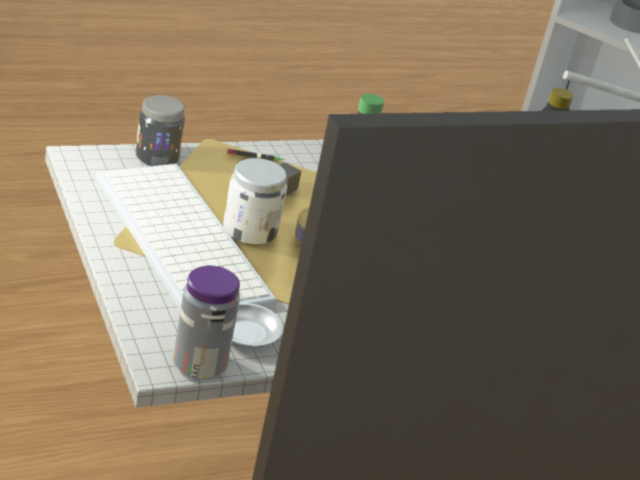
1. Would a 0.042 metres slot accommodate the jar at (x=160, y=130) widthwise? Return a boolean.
false
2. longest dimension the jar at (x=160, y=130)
0.11 metres
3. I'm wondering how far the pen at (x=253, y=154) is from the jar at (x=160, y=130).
0.18 metres
